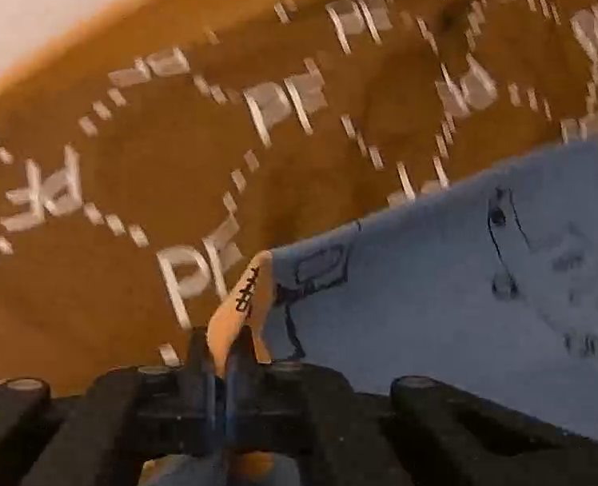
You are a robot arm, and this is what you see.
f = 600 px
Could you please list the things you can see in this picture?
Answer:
In view are a brown fabric with a pale letter and dash pattern, a blue fabric with dark line drawings, a small orange piece with dark markings, and a dark gripper at the bottom.
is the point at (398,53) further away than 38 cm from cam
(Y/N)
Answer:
N
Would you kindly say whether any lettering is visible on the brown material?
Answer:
Yes, there are pale letters printed on the brown material.
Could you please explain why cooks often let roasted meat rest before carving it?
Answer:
Resting lets the juices settle back into the meat, so less is lost when it is carved.
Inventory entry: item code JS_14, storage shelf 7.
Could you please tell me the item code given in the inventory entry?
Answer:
The item code in the entry is JS_14.
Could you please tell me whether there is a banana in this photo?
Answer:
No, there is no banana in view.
